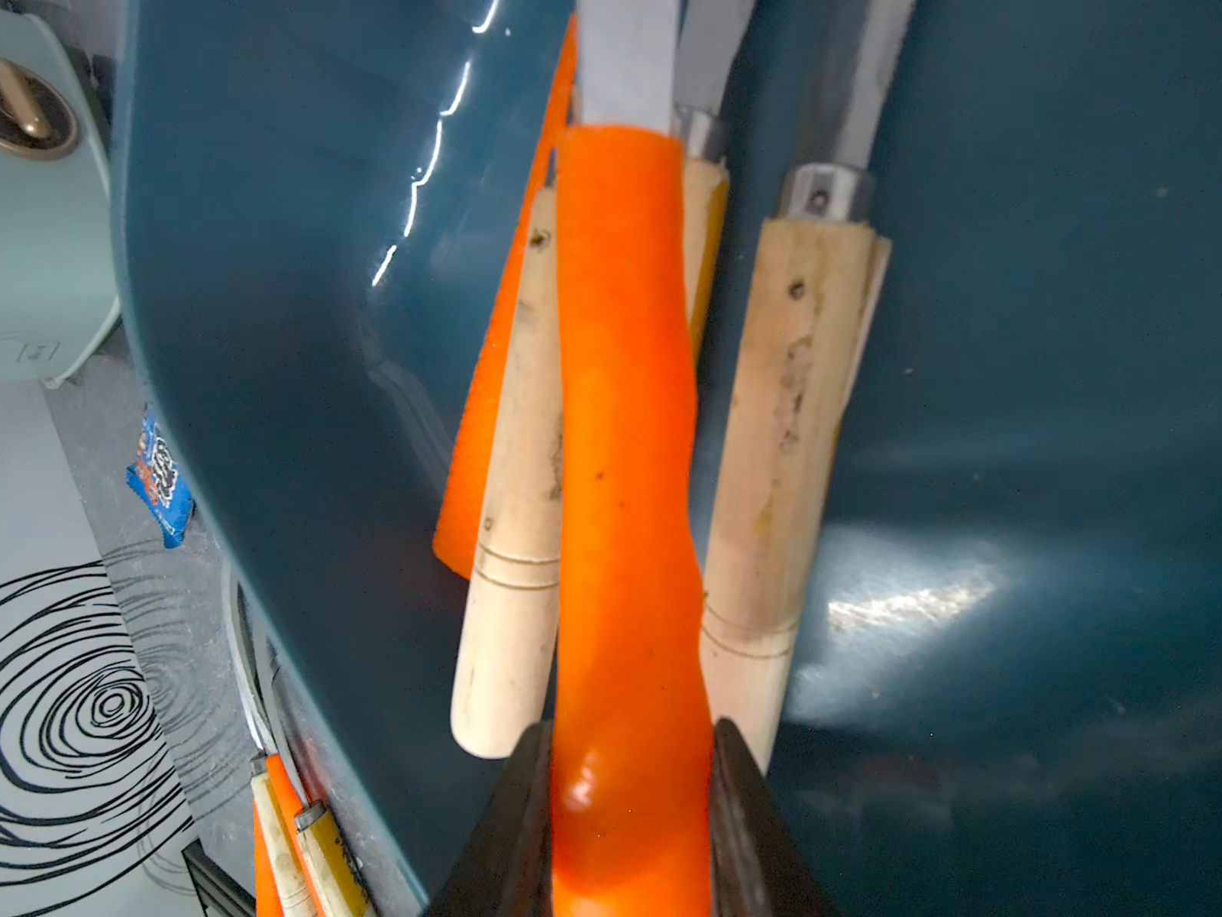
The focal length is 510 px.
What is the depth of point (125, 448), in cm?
39.0
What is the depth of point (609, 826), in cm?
7.5
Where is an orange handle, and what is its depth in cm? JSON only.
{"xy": [630, 743], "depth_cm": 7.6}
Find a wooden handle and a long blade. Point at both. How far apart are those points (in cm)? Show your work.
Wooden handle: pixel (819, 262), depth ~ 8.9 cm
Long blade: pixel (864, 30), depth ~ 8.5 cm
Difference across the image ~ 3.5 cm
Depth difference = 8.9 - 8.5 = 0.4 cm
Distance = sqrt(difference across the image**2 + depth difference**2) = sqrt(3.5**2 + 0.4**2) = 3.5 cm
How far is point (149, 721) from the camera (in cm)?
57.5
